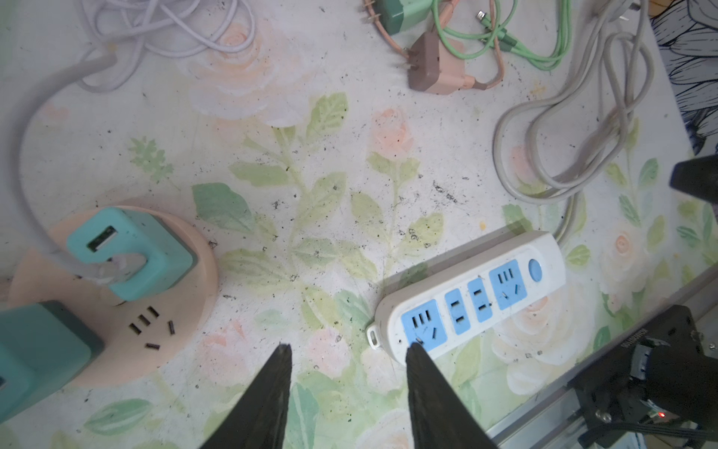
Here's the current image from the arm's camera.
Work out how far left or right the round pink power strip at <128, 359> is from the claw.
Left by 0.133 m
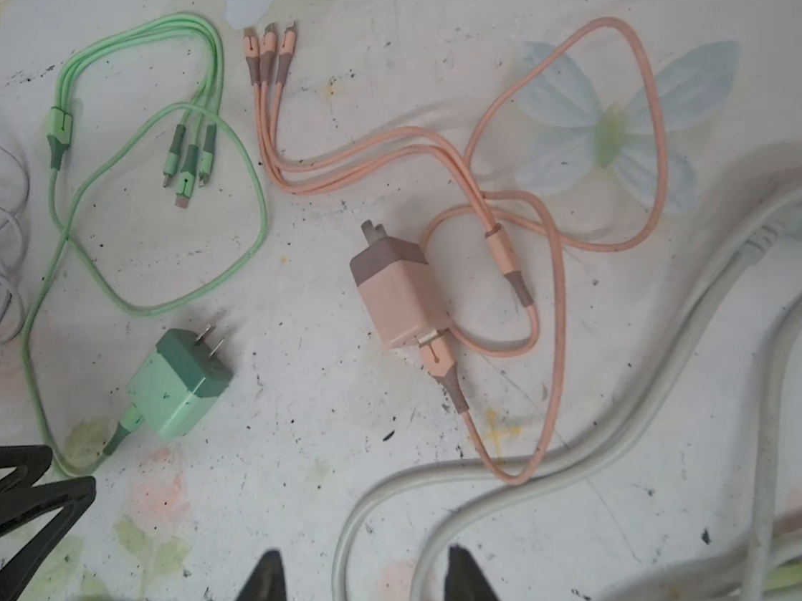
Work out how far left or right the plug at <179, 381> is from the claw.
Left by 0.104 m
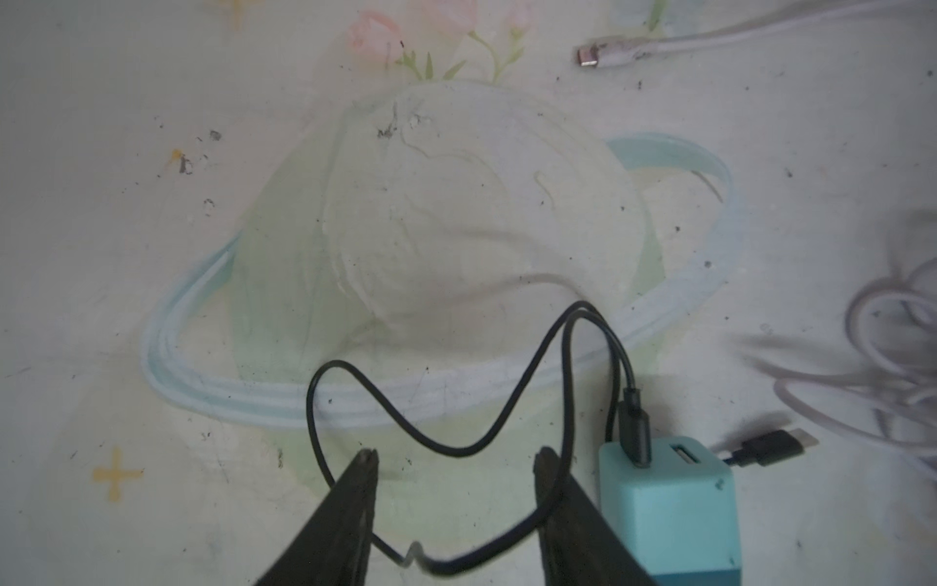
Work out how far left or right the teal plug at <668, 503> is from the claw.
Right by 0.076 m
